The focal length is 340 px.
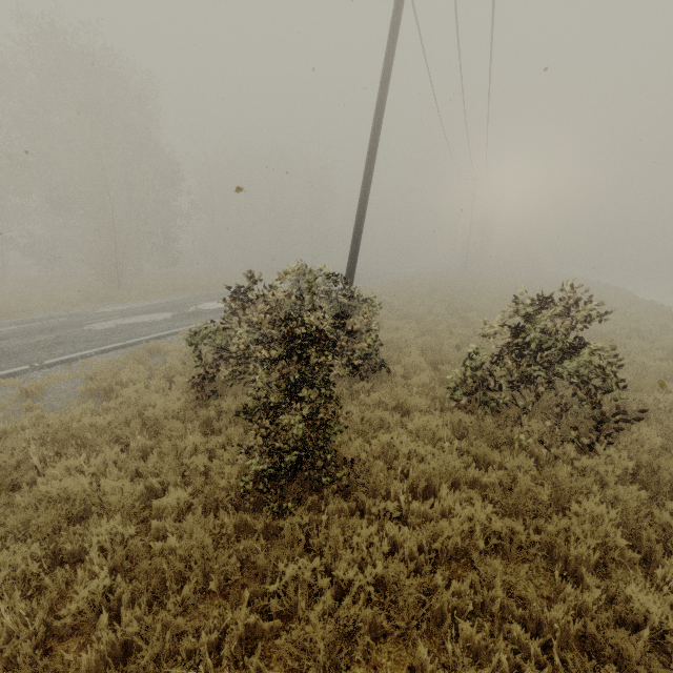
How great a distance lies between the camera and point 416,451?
5.58 metres

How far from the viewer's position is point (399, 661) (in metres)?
3.10

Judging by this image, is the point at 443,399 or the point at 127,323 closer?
the point at 443,399

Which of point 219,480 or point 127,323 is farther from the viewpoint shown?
point 127,323

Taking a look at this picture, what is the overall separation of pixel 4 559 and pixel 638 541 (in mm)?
7303

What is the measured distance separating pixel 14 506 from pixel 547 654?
6494 mm

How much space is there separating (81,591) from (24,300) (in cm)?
2100

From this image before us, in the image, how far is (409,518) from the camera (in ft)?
14.3

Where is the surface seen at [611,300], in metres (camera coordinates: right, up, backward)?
(17.89, 2.36, -21.89)

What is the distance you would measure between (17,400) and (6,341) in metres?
5.22

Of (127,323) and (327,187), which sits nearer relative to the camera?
(127,323)

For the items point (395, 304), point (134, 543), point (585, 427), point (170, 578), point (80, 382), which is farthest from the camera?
point (395, 304)

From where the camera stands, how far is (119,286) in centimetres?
2269

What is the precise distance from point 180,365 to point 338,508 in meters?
6.25

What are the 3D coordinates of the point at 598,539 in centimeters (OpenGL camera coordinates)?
(311, -241, -399)

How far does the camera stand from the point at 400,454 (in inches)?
220

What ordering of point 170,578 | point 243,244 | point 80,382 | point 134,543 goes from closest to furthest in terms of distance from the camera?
point 170,578 → point 134,543 → point 80,382 → point 243,244

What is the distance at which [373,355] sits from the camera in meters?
8.16

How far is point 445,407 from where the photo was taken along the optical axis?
24.2 ft

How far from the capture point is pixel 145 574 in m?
3.86

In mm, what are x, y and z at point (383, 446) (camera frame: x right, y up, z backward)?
(805, -1890, -5789)
